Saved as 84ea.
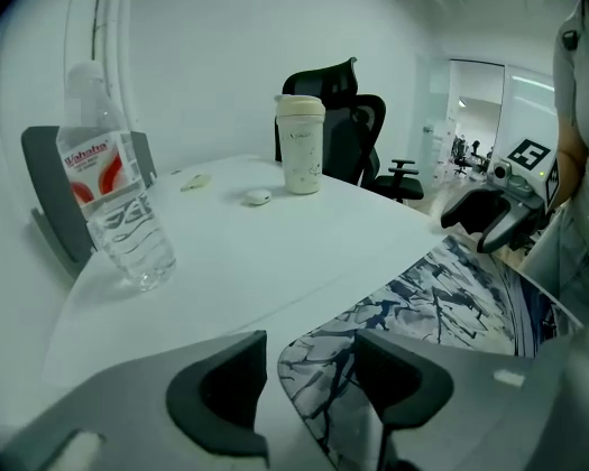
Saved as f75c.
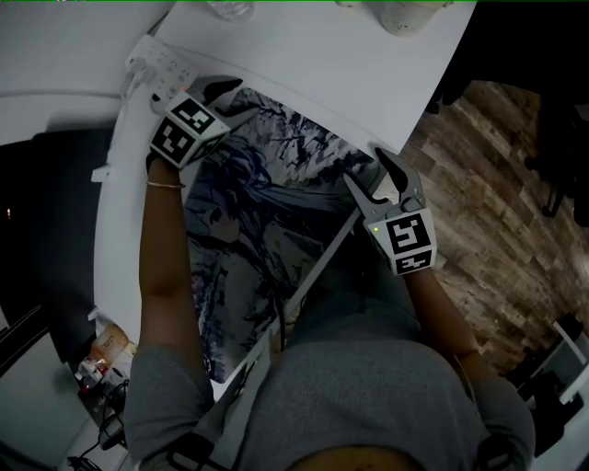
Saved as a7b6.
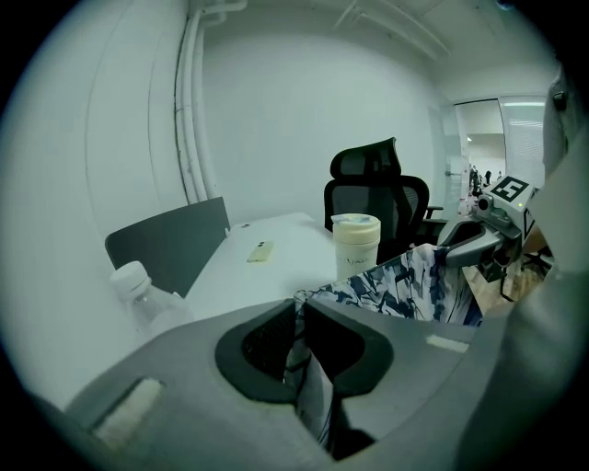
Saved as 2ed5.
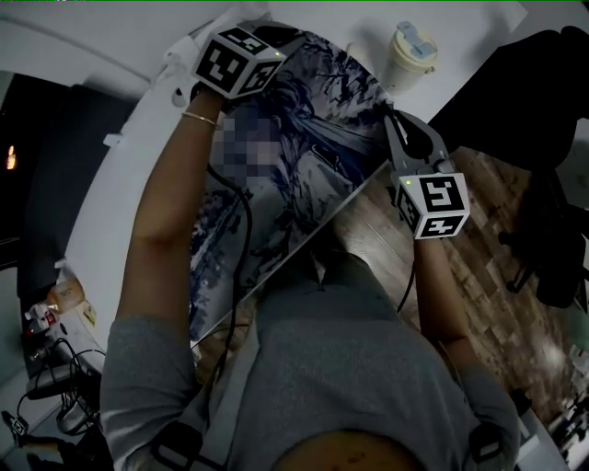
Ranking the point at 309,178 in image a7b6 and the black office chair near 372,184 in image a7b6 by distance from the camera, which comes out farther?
The more distant is the point at 309,178 in image a7b6.

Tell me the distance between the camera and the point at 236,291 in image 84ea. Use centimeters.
It's about 14 cm away.

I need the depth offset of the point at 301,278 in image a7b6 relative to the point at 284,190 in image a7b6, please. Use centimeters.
About -69 cm.

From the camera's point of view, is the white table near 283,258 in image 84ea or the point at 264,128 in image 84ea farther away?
The point at 264,128 in image 84ea.

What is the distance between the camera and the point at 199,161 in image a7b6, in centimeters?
About 69 cm from the camera.

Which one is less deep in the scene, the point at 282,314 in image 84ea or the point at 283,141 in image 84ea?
Looks like the point at 282,314 in image 84ea.

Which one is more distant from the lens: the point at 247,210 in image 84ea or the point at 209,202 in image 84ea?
The point at 209,202 in image 84ea, it's more distant.

